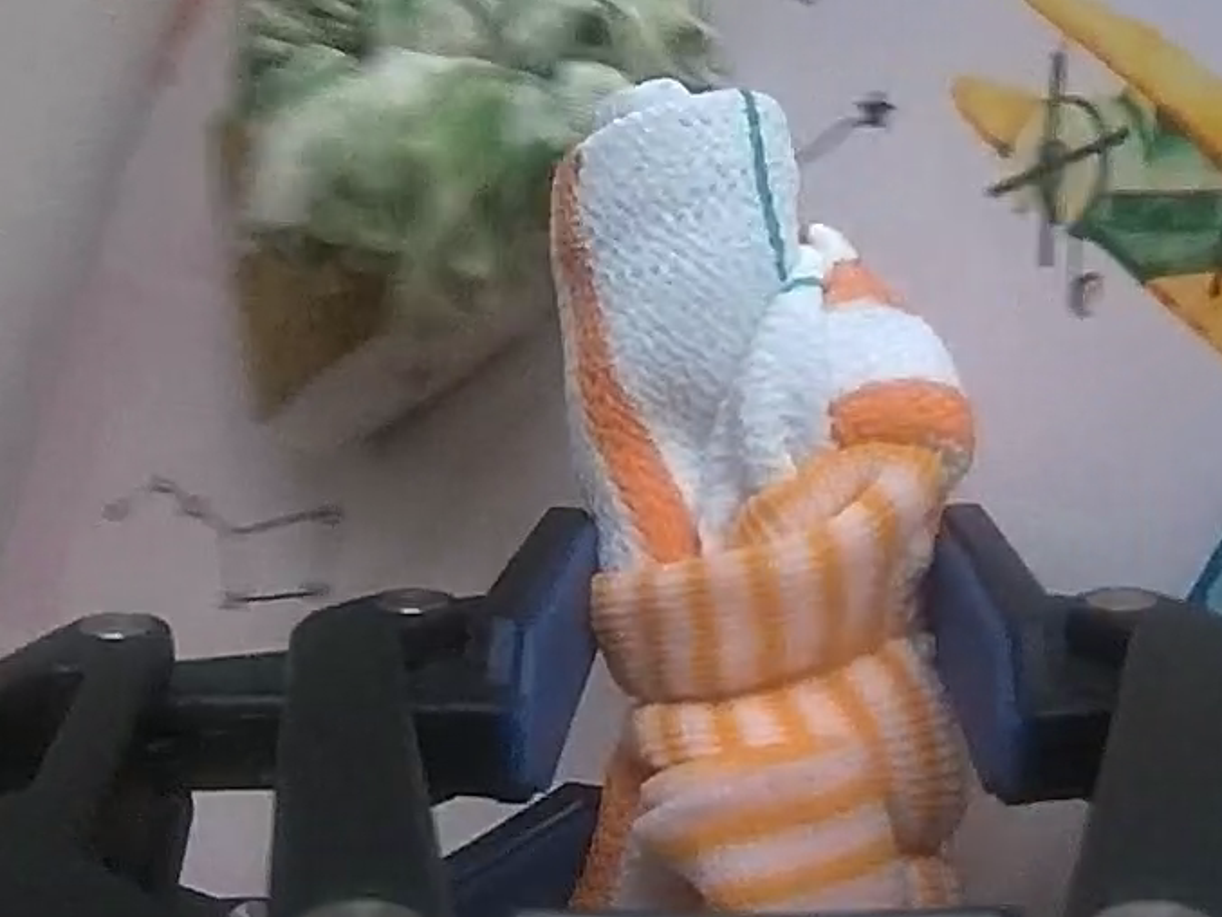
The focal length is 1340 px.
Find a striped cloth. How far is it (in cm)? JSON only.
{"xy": [771, 421], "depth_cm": 13.2}
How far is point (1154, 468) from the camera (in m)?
0.19
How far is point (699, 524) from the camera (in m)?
0.13
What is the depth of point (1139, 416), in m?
0.19
